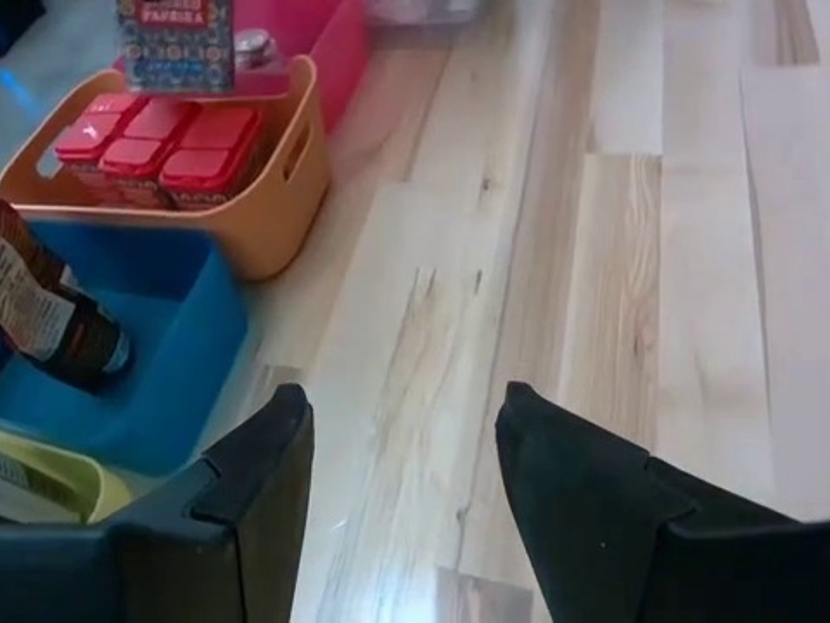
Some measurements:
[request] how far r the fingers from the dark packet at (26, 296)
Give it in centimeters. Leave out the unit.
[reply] 26.4
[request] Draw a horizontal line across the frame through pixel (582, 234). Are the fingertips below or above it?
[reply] below
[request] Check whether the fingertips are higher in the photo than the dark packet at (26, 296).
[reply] no
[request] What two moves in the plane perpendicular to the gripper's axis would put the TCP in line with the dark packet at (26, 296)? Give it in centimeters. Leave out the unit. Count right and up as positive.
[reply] -18.4, -3.6
